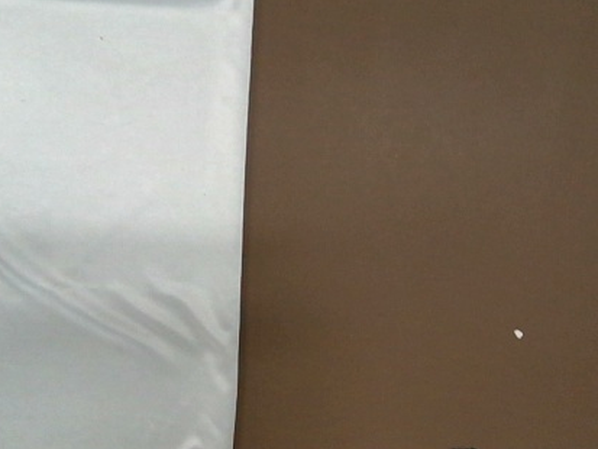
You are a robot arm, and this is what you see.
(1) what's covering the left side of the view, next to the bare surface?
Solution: a pale, shiny cloth
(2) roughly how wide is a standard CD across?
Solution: about 12 cm
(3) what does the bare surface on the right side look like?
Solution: It's a plain, flat brown surface.
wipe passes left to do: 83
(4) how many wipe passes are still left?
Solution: There are 83 wipe passes left.
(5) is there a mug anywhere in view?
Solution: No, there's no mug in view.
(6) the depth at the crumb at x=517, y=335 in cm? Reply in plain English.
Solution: Measured from the camera, the crumb at x=517, y=335 is 58.6 cm away.
